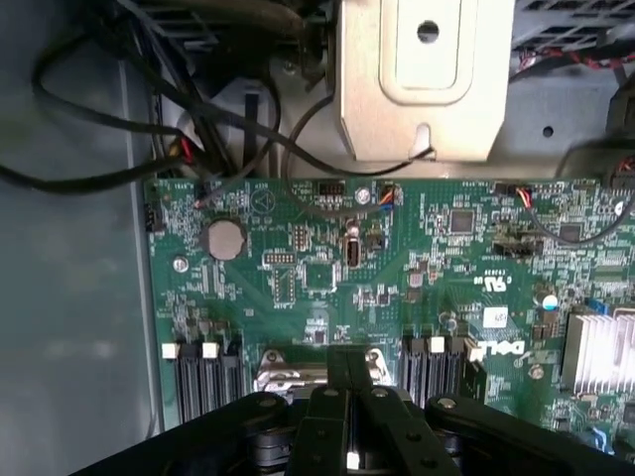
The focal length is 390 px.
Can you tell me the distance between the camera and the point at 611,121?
0.149 m

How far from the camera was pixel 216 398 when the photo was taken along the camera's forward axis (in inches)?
8.59

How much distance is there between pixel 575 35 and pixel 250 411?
0.195 meters

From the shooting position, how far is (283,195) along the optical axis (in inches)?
7.86

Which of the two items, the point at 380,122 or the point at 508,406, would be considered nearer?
the point at 380,122

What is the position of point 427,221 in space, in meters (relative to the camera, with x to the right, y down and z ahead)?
(0.057, -0.011, 0.202)

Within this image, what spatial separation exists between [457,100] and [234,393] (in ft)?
0.610

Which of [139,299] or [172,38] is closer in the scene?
[172,38]

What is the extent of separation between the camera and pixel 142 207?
19.6cm

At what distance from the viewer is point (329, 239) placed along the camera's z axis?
0.204 metres

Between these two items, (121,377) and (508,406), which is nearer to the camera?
(121,377)

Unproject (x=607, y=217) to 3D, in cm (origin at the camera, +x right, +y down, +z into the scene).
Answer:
(15.3, -1.3, 20.4)

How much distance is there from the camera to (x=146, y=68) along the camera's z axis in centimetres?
14.1

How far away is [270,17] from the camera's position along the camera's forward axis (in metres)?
0.105

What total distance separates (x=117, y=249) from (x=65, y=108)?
0.064 meters

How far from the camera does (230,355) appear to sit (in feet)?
0.643

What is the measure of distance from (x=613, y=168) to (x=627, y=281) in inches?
2.49
